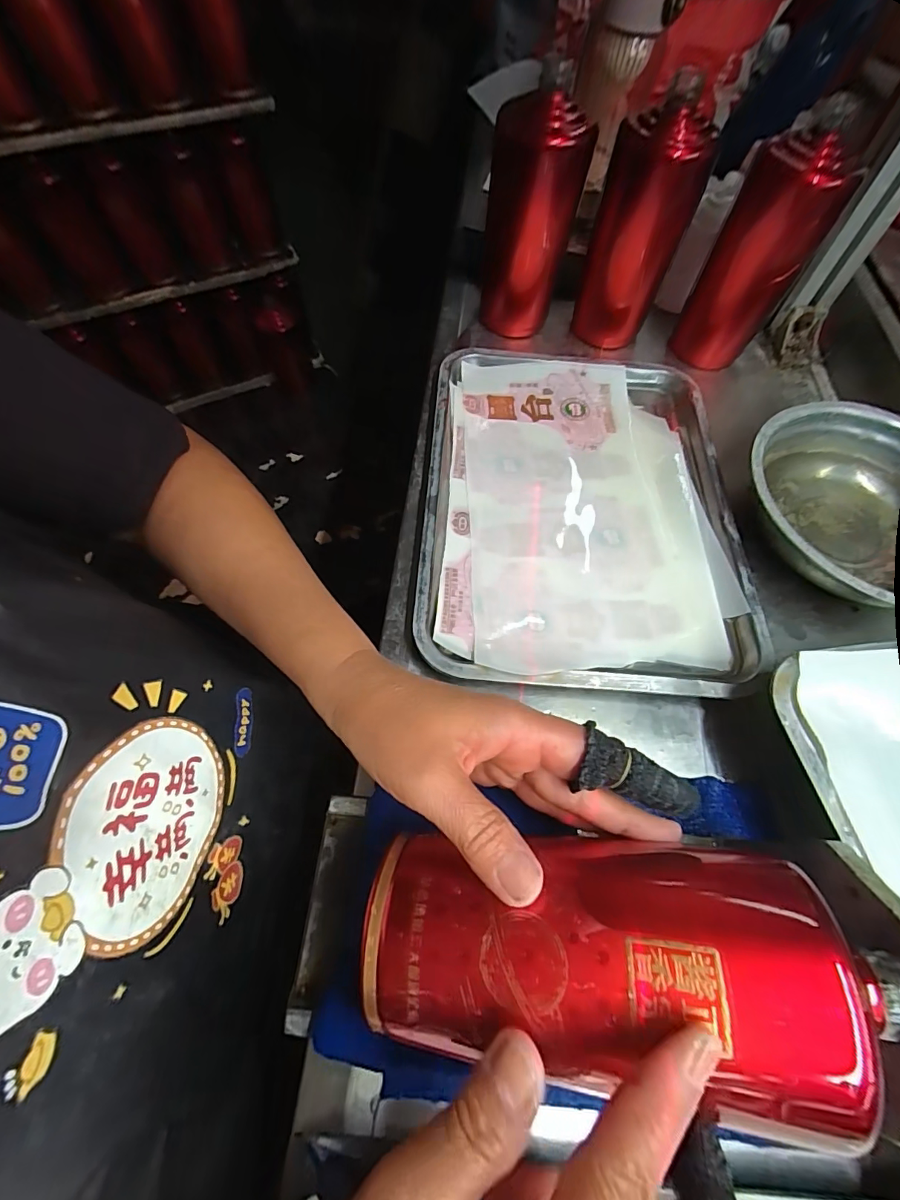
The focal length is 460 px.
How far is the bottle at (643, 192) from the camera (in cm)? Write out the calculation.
Opposite edges: (687, 68), (610, 351)
Actual size ≈ 28.3 cm
Size in the image = sqrt((687 - 610)^2 + (351 - 68)^2) = 293 px
Distance from the camera = focal length * actual size / size in the image = 460 * 28.3 / 293 = 44.4 cm
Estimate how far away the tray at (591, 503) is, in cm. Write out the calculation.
Opposite edges: (411, 633), (768, 635)
Actual size ≈ 30.6 cm
Size in the image = sqrt((768 - 411)^2 + (635 - 633)^2) = 357 px
Distance from the camera = focal length * actual size / size in the image = 460 * 30.6 / 357 = 39.4 cm
